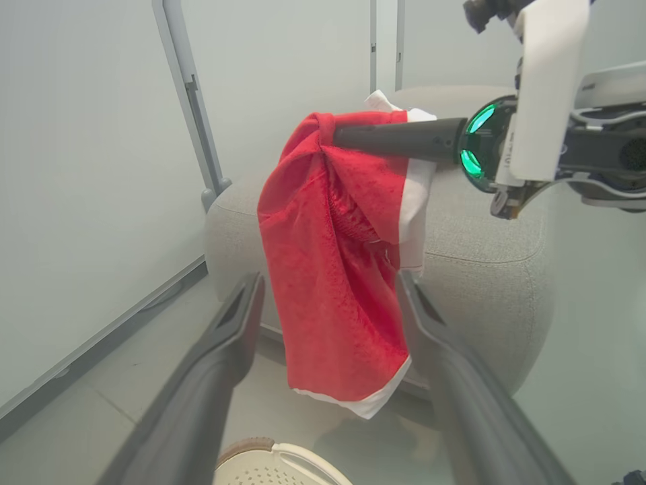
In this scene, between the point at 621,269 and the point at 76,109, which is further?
the point at 621,269

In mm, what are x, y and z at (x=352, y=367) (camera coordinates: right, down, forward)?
(25, 104, 268)

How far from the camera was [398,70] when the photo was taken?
5.037 feet

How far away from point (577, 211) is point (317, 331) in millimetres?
1280

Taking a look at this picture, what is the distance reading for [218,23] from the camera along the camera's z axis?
32.48 inches

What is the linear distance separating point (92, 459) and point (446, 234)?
2.313 ft

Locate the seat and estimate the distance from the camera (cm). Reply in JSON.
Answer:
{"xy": [484, 236], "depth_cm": 40.2}

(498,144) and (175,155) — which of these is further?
(175,155)

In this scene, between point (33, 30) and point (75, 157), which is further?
point (75, 157)

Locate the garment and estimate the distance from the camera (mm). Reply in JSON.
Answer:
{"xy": [336, 269], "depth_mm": 239}

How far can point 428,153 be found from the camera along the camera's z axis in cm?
18.9

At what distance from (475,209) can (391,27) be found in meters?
1.350

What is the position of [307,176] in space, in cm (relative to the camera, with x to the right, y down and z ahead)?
(-1.0, -4.5, 23.1)

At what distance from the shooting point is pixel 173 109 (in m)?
0.774

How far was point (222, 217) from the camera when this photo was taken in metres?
0.578

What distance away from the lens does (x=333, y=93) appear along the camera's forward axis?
134.3 cm

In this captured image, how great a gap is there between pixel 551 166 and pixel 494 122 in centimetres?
3.9

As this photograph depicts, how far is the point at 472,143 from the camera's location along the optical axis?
173 mm

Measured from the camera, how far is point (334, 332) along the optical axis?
0.256 meters
